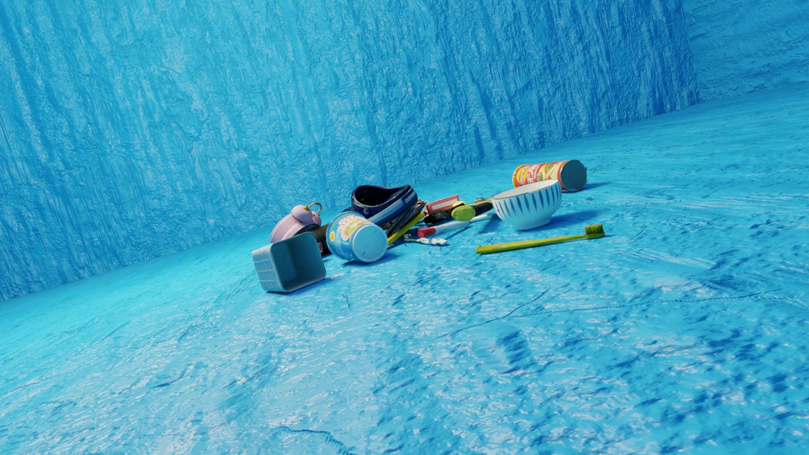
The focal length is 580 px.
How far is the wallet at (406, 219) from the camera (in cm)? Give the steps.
Edge pixels: (386, 232), (426, 201)
Actual size parallel to the image plane ≈ 11.4 cm
Size in pixels = √((426 − 386)² + (232 − 201)²) = 51 px
Depth = focal length × actual size ÷ size in pixels = 580 × 11.4 ÷ 51 = 129.6 cm
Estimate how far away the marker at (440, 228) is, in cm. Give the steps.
Edge pixels: (416, 234), (469, 222)
Actual size parallel to the image plane ≈ 10.5 cm
Size in pixels = √((469 − 416)² + (234 − 222)²) = 54 px
Depth = focal length × actual size ÷ size in pixels = 580 × 10.5 ÷ 54 = 112.8 cm
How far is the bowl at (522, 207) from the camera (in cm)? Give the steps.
Edge pixels: (493, 208), (561, 189)
Actual size parallel to the image plane ≈ 11.9 cm
Size in pixels = √((561 − 493)² + (208 − 189)²) = 71 px
Depth = focal length × actual size ÷ size in pixels = 580 × 11.9 ÷ 71 = 97.2 cm
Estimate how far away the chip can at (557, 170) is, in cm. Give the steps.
Edge pixels: (512, 176), (587, 176)
Actual size parallel to the image plane ≈ 17.2 cm
Size in pixels = 587 − 512 = 75 px
Depth = focal length × actual size ÷ size in pixels = 580 × 17.2 ÷ 75 = 133.0 cm
